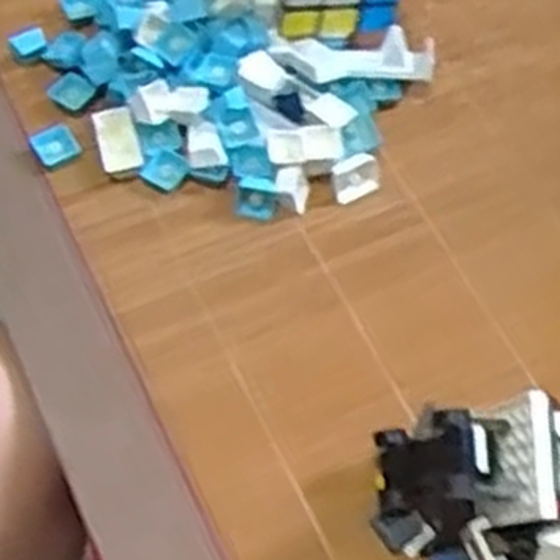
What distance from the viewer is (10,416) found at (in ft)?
1.55

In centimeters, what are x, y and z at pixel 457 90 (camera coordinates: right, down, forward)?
(8.9, -9.4, 57.7)

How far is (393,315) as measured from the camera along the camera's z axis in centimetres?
51.1

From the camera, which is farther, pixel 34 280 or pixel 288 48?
pixel 288 48

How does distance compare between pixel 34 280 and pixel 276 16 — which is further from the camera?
pixel 276 16

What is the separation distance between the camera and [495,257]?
0.53 metres

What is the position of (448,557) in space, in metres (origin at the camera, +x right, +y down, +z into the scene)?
(0.067, 0.111, 0.446)

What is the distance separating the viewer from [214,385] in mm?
498

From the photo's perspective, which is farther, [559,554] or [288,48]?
[288,48]

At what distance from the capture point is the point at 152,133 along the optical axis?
1.798ft

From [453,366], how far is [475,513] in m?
0.08

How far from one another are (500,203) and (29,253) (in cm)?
22.1

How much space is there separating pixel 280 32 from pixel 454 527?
0.26 metres

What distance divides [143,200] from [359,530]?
190mm

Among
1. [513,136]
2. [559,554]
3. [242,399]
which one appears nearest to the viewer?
[559,554]

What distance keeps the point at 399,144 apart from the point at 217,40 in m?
0.10

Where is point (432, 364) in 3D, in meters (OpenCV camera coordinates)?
(0.067, 0.038, 0.500)

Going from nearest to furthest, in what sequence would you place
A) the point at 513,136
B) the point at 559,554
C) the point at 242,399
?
1. the point at 559,554
2. the point at 242,399
3. the point at 513,136

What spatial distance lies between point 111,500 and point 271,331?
10.5 centimetres

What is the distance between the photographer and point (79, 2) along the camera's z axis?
1.903 ft

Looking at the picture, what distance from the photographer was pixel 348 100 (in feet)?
1.84

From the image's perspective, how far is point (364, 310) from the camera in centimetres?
51.1

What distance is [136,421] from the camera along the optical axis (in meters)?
0.47
